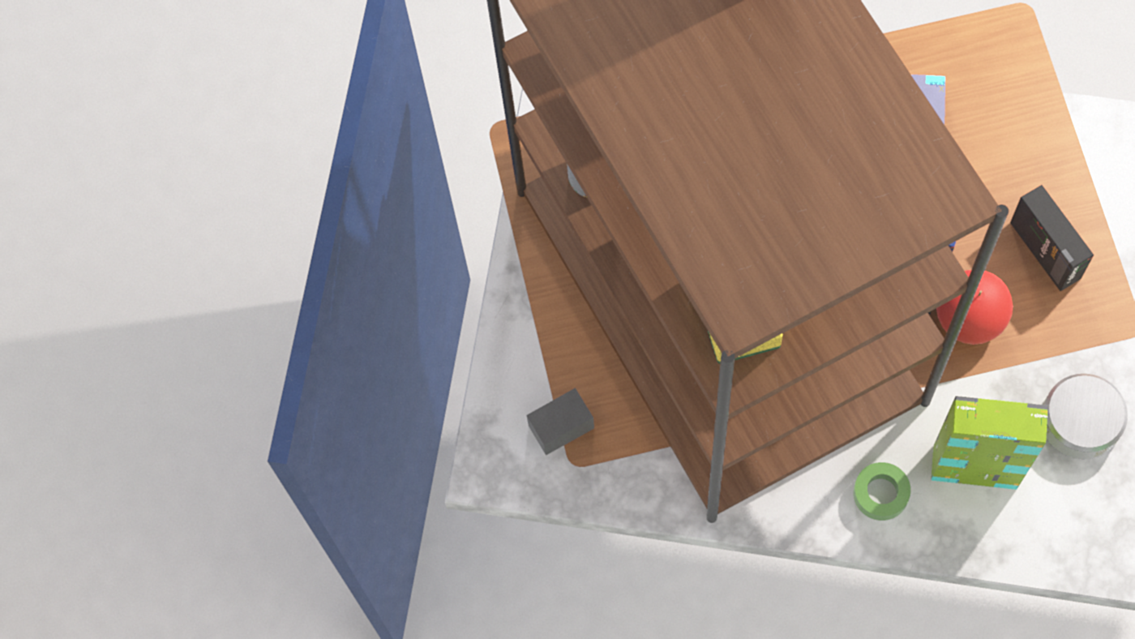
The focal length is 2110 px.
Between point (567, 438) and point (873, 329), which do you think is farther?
point (567, 438)

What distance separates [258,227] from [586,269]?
45.34 inches

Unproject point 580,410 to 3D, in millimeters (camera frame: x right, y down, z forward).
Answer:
(14, 95, 2192)

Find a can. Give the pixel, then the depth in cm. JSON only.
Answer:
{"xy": [1085, 416], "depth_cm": 217.3}

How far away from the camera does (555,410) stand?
2193 millimetres

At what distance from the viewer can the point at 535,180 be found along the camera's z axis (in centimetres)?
230.6

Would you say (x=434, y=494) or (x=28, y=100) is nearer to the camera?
(x=434, y=494)

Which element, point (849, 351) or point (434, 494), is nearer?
point (849, 351)

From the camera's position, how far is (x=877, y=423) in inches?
86.56

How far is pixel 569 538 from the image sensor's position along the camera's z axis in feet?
10.217

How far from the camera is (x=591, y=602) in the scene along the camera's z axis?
10.107 feet

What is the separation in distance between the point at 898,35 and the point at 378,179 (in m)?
0.609

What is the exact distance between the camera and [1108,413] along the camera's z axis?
2.173m

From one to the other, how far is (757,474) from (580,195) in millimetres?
347

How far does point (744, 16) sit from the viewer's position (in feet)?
5.890

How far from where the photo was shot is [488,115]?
3.349m

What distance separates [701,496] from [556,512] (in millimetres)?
152

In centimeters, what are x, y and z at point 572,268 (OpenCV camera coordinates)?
(0.6, -5.5, 227.0)
